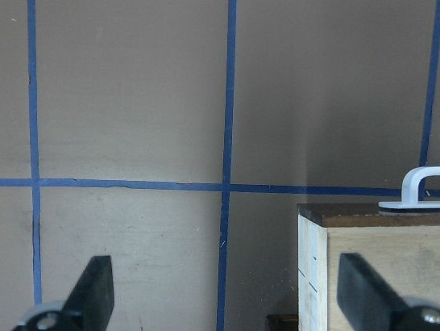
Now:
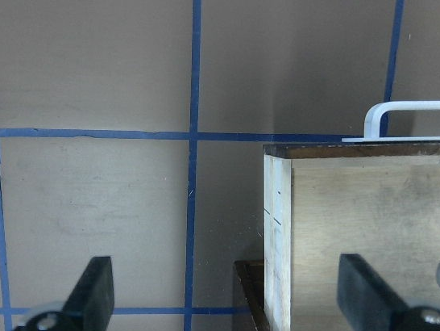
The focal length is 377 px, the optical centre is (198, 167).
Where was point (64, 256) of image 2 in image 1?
hidden
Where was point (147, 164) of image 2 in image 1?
[180, 214]
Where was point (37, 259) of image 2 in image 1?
hidden
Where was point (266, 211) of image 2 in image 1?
[300, 272]
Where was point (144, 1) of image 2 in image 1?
[180, 59]
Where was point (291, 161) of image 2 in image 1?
[327, 229]
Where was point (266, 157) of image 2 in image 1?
[300, 217]
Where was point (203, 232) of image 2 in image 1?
[235, 284]
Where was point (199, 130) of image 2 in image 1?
[231, 182]
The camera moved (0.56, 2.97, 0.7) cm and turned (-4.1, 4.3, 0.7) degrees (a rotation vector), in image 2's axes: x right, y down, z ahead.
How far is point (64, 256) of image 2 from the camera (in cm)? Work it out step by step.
Match in image 1: hidden, so can't triangulate
Depth: about 48.0 cm
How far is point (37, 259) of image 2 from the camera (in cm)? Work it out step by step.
Match in image 1: hidden, so can't triangulate
Depth: about 47.9 cm
